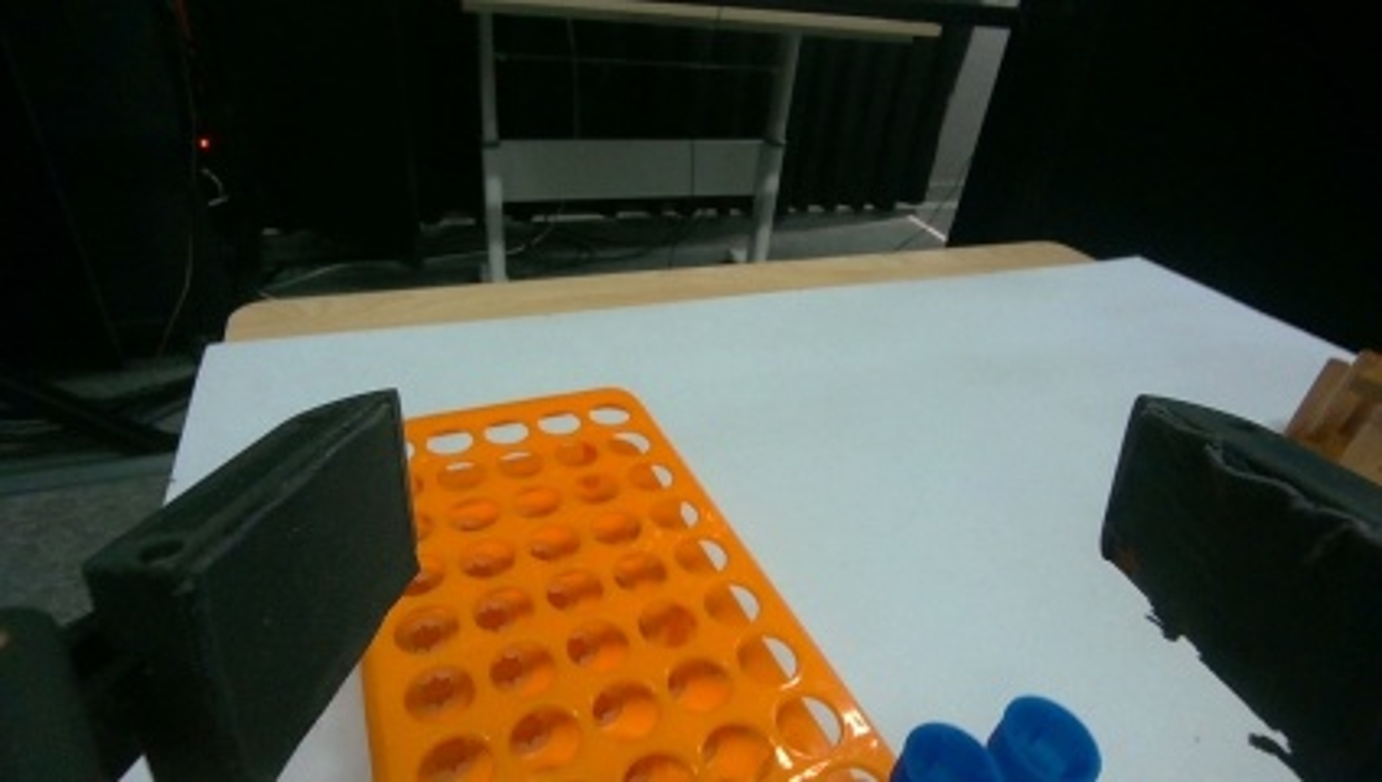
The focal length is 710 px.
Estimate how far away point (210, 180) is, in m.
1.636
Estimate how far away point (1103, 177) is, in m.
1.292
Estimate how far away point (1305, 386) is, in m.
0.507
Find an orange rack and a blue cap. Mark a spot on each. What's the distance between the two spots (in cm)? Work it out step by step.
Orange rack: pixel (591, 653), depth ~ 21.6 cm
Blue cap: pixel (1044, 747), depth ~ 12.2 cm
Difference in the image plane ~ 9.4 cm
Depth difference = 21.6 - 12.2 = 9.4 cm
Distance = sqrt(difference in the image plane**2 + depth difference**2) = sqrt(9.4**2 + 9.4**2) = 13.3 cm
